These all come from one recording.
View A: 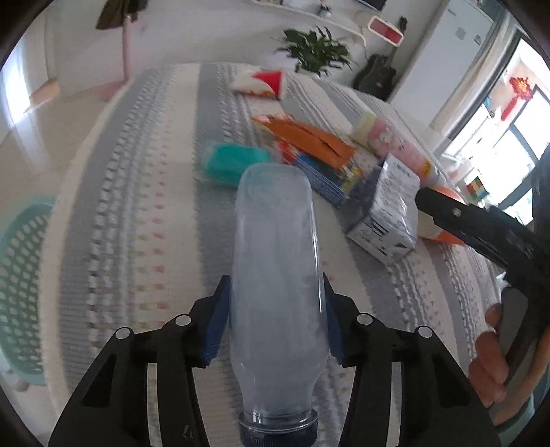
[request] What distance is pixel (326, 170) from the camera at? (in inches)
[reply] Approx. 7.4 inches
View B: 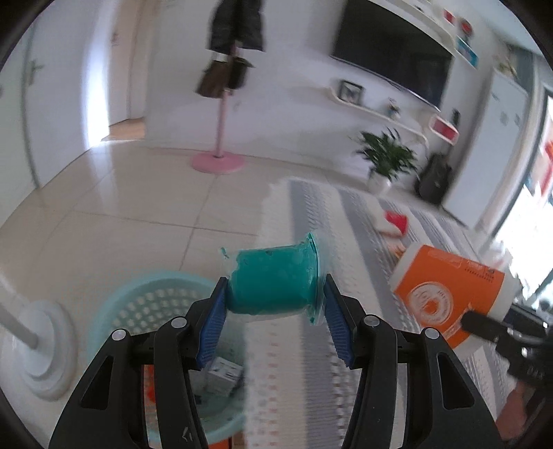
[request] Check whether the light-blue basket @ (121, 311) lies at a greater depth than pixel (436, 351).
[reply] Yes
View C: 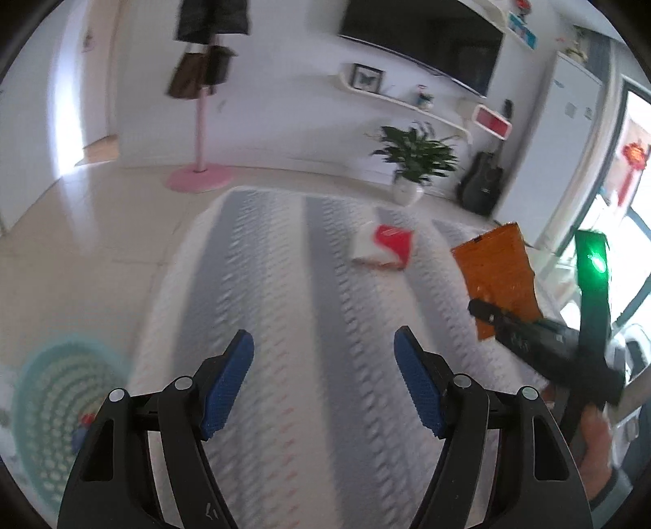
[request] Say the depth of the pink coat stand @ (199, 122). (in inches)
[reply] Approx. 38.7 inches
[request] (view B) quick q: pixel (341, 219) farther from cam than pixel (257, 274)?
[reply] Yes
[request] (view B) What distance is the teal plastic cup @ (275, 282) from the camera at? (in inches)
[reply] Approx. 4.1 inches
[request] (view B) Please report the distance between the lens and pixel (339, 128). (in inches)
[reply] Approx. 57.7 inches
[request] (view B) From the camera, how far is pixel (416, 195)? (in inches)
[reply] Approx. 70.2 inches
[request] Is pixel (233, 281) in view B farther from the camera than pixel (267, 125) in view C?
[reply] No
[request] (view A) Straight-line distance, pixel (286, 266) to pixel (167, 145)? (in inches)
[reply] Approx. 6.5 inches
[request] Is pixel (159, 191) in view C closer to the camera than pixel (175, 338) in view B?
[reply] No
